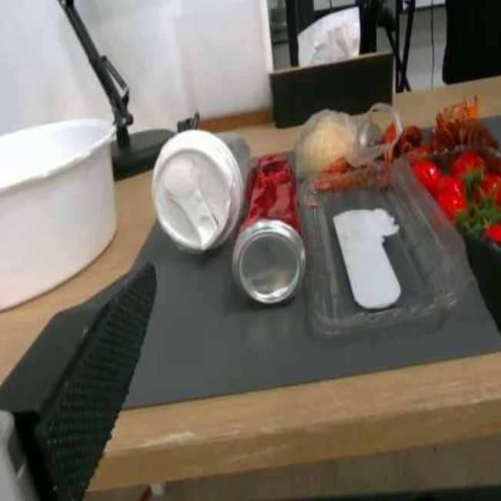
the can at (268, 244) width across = 54 millimeters
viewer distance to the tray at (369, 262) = 313 millimeters
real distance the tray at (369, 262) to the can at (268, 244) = 91 millimeters
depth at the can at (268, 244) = 277 millimeters
